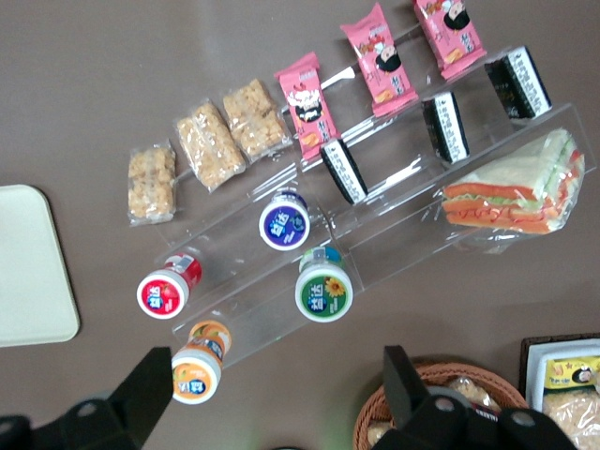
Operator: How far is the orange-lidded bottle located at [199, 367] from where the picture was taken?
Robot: 14.2 in or so.
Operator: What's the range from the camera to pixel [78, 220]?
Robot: Around 22.3 in.
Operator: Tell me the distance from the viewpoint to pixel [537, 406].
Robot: It's about 22.7 in away.
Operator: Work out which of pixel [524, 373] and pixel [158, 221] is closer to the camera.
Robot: Pixel [158, 221], it seems.
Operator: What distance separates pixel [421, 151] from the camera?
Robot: 21.0 in, roughly.
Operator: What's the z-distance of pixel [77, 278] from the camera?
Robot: Close to 23.3 in.
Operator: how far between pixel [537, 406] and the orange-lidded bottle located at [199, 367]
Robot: Best guess: 21.6 in.
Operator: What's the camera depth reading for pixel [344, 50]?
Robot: Its depth is about 19.7 in.
